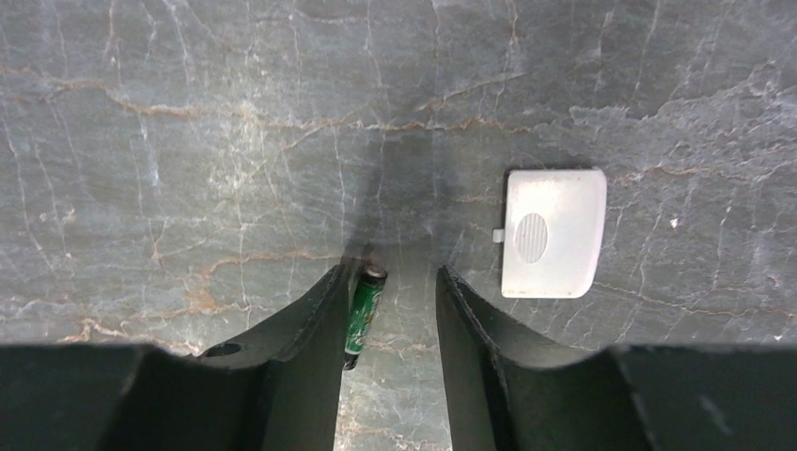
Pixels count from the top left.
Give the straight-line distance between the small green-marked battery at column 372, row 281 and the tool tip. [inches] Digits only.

0.3

